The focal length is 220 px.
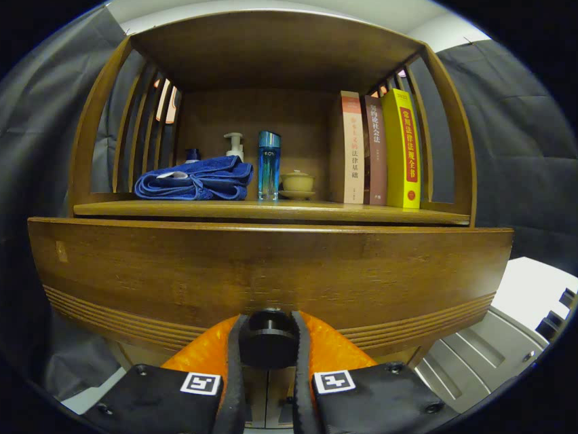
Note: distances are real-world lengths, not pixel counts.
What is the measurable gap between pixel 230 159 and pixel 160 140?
0.227 metres

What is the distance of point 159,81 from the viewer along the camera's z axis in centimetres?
38.2

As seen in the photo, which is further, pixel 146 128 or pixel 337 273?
pixel 146 128

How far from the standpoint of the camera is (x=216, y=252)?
15.2 centimetres

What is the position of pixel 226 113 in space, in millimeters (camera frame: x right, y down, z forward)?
(-170, -347, 560)

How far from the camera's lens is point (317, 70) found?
45.7cm

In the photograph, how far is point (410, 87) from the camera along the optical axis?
0.347 meters

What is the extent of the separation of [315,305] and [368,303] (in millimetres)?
48

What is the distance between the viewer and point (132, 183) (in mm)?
355

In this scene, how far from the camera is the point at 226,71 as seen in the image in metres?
0.451

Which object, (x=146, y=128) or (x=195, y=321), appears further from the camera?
(x=146, y=128)

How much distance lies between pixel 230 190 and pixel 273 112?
0.378m

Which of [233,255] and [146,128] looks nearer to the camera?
[233,255]

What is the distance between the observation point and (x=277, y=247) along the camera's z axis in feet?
0.511

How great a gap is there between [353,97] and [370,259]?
42.7 centimetres

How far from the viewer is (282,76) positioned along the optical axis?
49.5 centimetres

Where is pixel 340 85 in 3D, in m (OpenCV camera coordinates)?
(0.159, -0.438, 0.530)

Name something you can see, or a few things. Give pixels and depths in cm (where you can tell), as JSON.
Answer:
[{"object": "white pump bottle", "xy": [234, 145], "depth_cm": 54.1}, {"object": "countertop", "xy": [268, 210]}, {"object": "blue bottle", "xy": [268, 165], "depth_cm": 53.4}, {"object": "saucer", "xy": [298, 195], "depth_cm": 52.1}, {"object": "round dark knob", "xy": [268, 335]}, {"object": "folded blue towel", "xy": [197, 178], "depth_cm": 31.3}]
